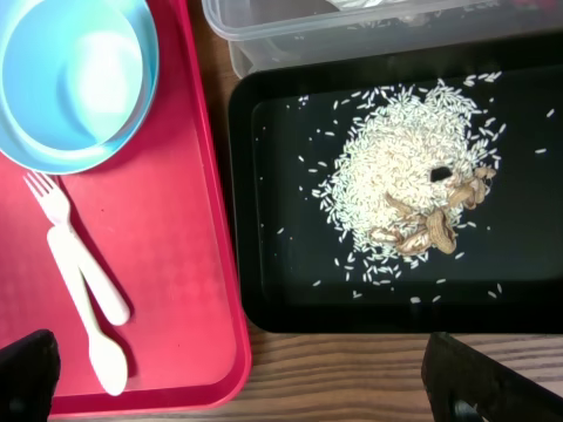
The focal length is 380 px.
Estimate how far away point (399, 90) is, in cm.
28.1
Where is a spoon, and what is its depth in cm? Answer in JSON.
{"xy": [107, 353], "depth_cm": 33.4}
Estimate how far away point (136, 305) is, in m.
0.336
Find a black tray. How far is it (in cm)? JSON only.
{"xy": [550, 204], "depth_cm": 26.2}
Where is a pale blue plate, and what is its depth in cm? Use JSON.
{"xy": [31, 93], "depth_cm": 32.7}
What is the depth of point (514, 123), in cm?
26.4
